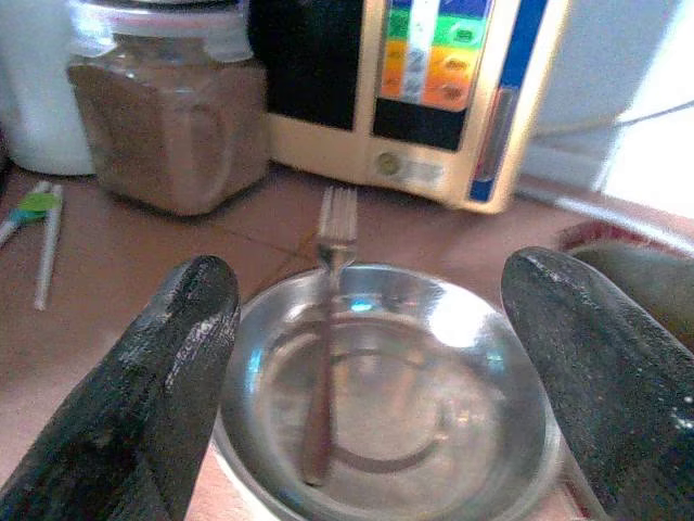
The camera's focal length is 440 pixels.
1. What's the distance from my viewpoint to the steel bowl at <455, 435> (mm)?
About 216 millimetres.
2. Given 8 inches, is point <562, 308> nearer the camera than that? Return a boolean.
True
